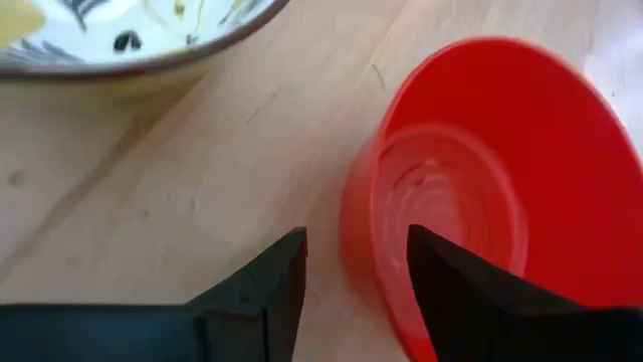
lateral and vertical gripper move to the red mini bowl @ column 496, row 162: right: 7.0 cm and up: 1.2 cm
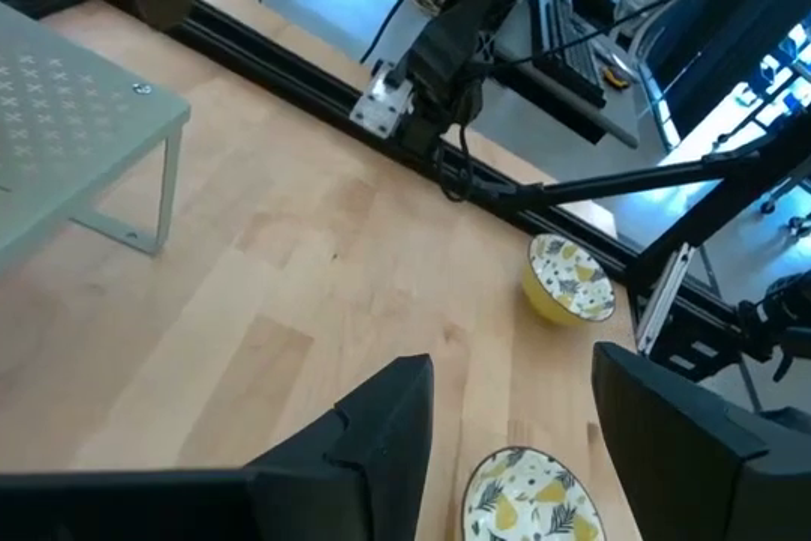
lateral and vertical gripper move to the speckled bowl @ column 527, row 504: right: 3.9 cm and down: 23.8 cm
